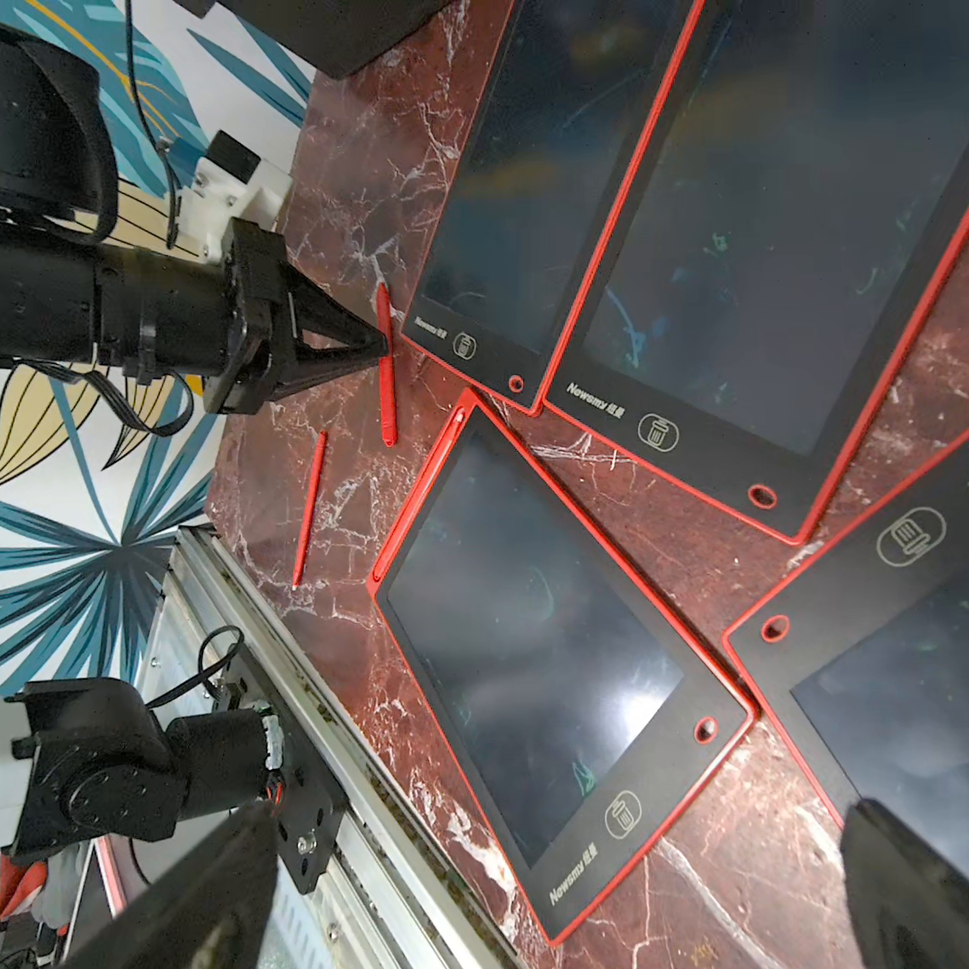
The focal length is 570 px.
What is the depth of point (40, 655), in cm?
58.1
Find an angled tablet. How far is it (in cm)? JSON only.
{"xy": [589, 710], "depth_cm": 25.4}
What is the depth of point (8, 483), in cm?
51.7
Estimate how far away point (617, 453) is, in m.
0.26
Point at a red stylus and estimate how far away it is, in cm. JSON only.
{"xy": [384, 306], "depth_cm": 40.4}
